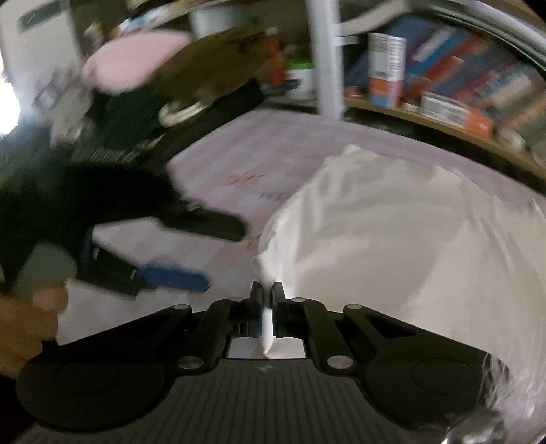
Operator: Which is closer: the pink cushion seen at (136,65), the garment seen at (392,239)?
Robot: the garment
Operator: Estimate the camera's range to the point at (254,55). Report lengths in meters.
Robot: about 0.425 m
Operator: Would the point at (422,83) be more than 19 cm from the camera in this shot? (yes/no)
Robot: yes
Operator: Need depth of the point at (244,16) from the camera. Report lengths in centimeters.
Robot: about 62.4 cm
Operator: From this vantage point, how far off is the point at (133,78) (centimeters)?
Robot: about 45.7 cm
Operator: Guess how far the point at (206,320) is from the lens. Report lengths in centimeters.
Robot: about 7.5 cm
